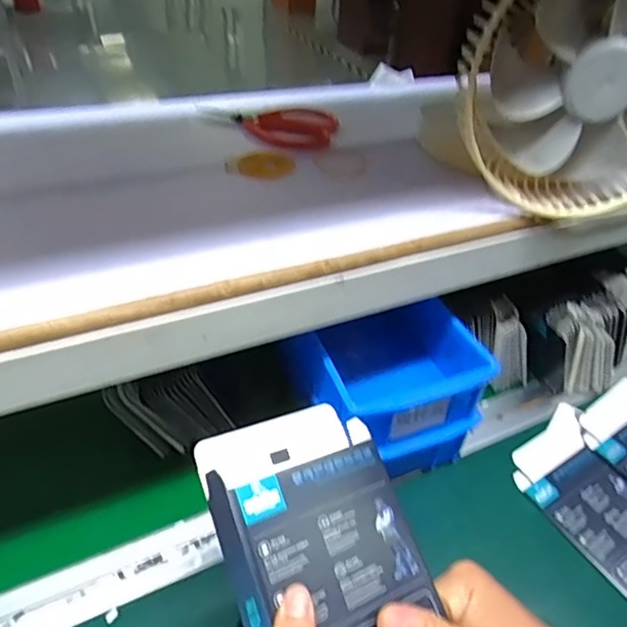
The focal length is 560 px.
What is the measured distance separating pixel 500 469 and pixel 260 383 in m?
0.252

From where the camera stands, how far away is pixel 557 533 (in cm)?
47.1

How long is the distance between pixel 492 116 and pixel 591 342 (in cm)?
26.8

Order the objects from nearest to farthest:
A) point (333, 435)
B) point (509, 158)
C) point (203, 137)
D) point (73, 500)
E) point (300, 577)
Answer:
point (300, 577) < point (333, 435) < point (509, 158) < point (203, 137) < point (73, 500)

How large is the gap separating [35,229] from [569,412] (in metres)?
0.576

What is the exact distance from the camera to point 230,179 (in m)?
0.467

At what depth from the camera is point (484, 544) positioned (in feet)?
1.551

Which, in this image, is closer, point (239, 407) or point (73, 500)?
point (239, 407)

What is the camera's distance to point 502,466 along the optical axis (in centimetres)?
51.4

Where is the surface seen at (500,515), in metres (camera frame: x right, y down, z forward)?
(0.164, 0.175, 0.485)

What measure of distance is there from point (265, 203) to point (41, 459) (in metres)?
0.567

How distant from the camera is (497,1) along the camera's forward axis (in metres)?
0.337

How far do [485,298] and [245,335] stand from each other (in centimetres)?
25.2

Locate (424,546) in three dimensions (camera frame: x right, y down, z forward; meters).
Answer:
(0.095, 0.196, 0.475)

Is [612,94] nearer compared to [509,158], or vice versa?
[612,94]

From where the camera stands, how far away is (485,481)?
50.1 centimetres

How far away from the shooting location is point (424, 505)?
48.6cm

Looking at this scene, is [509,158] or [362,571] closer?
[362,571]

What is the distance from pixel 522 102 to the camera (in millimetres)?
381

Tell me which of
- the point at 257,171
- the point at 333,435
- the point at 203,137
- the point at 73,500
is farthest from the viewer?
the point at 73,500

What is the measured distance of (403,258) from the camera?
389 millimetres

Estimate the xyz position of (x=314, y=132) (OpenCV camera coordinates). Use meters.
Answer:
(0.001, -0.167, 0.508)

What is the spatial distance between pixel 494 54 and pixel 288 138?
0.205 meters
